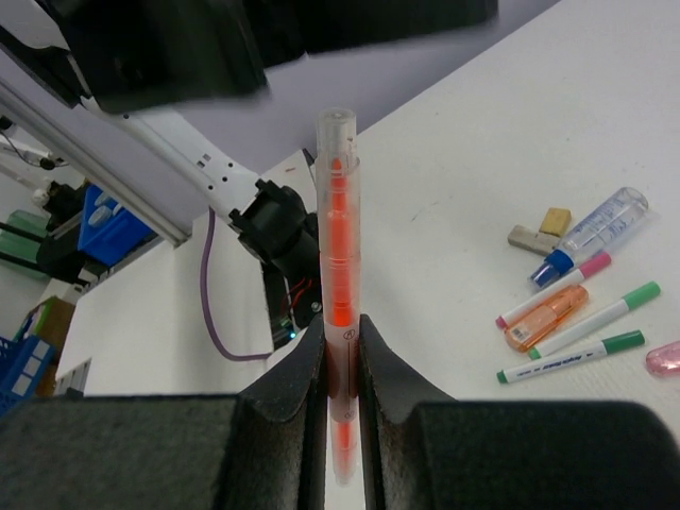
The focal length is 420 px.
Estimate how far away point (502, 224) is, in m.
0.484
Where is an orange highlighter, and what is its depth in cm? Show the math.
Location: (534, 326)
Edge pixels: (509, 345), (583, 289)
Span in the image = √((583 − 509)² + (345 − 289)²) = 93 px
Actual span ≈ 8.6 cm
Depth = focal length × actual span ÷ span in the image = 420 × 8.6 ÷ 93 = 38.8 cm
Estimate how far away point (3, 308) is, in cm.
229.6
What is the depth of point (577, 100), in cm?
53.6
